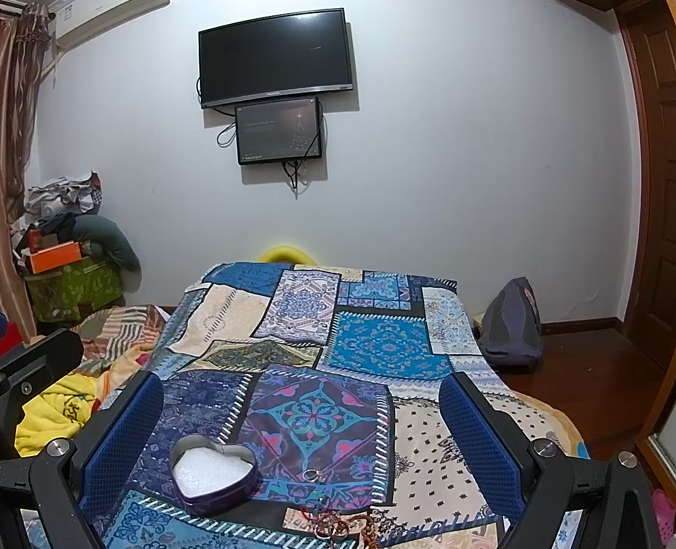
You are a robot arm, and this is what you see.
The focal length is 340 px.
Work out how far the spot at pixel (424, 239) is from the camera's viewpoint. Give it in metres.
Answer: I'd estimate 1.64 m.
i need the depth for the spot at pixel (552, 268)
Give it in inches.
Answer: The depth is 64 in.
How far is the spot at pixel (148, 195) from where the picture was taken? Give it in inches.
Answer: 64 in from the camera.
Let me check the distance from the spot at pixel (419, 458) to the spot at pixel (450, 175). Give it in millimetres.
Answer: Just about 1439 mm.
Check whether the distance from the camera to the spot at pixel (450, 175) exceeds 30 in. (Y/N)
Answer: Y.
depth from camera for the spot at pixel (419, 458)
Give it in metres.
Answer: It's about 0.35 m away.
